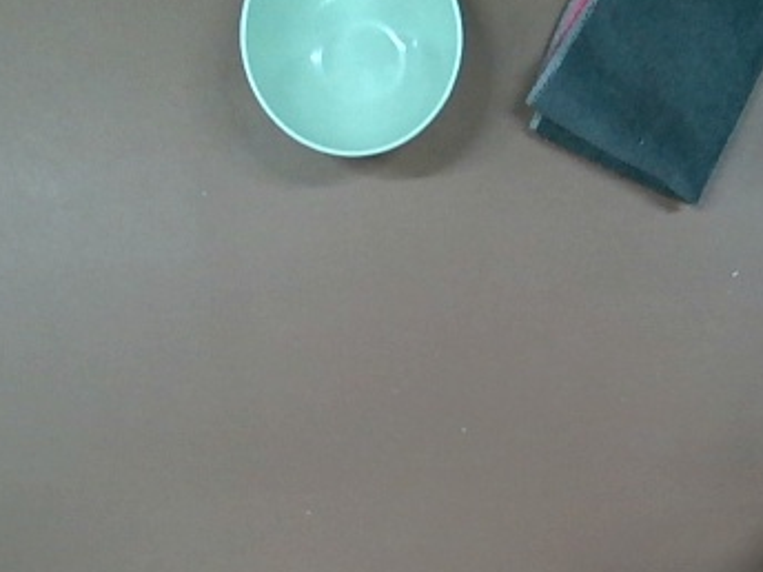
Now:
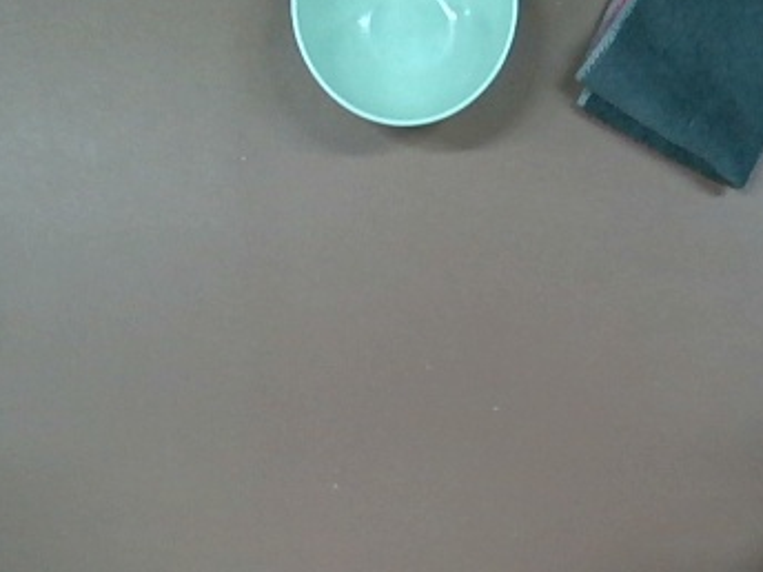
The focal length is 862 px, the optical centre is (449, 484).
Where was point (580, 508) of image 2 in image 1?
[551, 526]
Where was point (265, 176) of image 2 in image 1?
[225, 210]
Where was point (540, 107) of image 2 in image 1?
[492, 132]
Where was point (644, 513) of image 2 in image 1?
[616, 528]
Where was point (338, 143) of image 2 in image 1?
[296, 174]
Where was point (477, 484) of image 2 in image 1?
[449, 505]
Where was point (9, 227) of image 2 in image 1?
out of view
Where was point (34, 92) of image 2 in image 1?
out of view
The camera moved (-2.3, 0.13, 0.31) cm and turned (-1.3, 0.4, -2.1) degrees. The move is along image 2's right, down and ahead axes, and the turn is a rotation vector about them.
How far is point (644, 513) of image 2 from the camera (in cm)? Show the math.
Match in image 1: (616, 528)
Lens distortion: small
Corrected for the turn = (616, 528) rotated by (1.3, -0.4, 2.1) degrees = (608, 514)
Disparity in x = 608 - 644 = -36 px
Pixels from centre = 608 - 449 = 159 px
Depth = (focal length × move right - pixels from centre × move ahead) / disparity = (862 × (-2.3) - 159 × 0.31) / (-36) = (-1982.6 - 49.29) / (-36) = -2031.89 / (-36) = 56.4 cm
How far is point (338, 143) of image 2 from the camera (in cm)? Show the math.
Match in image 1: (296, 174)
Lens distortion: small
Corrected for the turn = (296, 174) rotated by (1.3, -0.4, 2.1) degrees = (300, 146)
Disparity in x = 300 - 338 = -38 px
Pixels from centre = 300 - 449 = -149 px
Depth = (focal length × move right - pixels from centre × move ahead) / disparity = (862 × (-2.3) - (-149) × 0.31) / (-38) = (-1982.6 - (-46.19)) / (-38) = -1936.41 / (-38) = 51.0 cm
